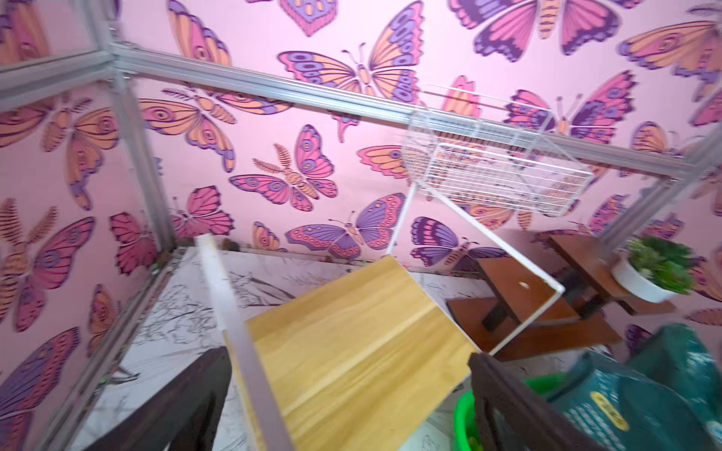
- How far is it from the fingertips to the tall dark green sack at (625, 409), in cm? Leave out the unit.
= 32
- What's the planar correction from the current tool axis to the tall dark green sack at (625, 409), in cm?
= right 26; down 17
